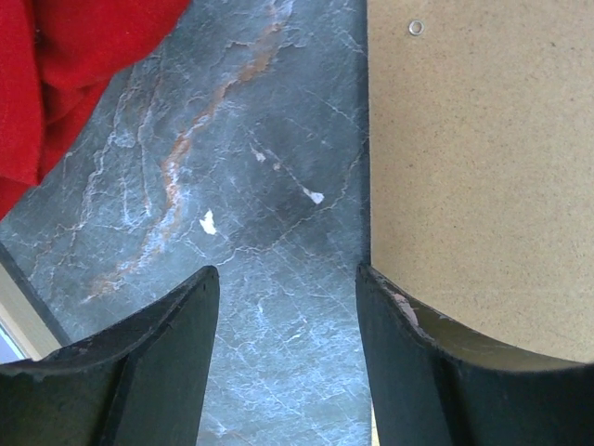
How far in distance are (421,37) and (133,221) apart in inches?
5.30

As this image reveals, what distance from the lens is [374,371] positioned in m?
0.120

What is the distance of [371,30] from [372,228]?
0.063 m

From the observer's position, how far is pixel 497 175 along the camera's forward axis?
4.81 inches

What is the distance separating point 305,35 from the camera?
0.403ft

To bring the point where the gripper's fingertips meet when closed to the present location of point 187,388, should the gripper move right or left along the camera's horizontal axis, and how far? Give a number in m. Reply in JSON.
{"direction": "left", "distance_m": 0.025}

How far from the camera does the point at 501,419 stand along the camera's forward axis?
52mm

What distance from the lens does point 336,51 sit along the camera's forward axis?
0.122 meters

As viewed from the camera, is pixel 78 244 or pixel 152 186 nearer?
pixel 152 186

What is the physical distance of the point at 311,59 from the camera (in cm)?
12.5

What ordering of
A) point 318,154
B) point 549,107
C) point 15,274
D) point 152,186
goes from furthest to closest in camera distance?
point 15,274
point 152,186
point 318,154
point 549,107

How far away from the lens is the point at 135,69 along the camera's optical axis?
145 millimetres

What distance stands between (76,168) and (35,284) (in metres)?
0.087

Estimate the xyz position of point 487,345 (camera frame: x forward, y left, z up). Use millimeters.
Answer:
(78, -37, -24)

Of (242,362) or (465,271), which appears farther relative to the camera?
(242,362)

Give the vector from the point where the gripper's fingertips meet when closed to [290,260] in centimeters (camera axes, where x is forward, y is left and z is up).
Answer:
(0.9, -0.1, 0.4)

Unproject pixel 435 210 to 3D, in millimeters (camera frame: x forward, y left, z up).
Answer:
(133, -46, 4)

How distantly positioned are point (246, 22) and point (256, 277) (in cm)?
9.5

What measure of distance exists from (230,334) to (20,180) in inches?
4.19

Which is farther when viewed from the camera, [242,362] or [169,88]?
[242,362]

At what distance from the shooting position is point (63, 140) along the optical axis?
0.157m

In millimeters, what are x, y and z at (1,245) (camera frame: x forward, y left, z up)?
(212, 159, -12)

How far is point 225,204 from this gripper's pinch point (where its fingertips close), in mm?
36

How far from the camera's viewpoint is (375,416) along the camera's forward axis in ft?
0.395

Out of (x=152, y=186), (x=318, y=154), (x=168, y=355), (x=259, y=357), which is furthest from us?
(x=259, y=357)

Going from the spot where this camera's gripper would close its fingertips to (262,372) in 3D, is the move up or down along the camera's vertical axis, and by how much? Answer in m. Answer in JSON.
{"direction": "down", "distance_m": 0.052}
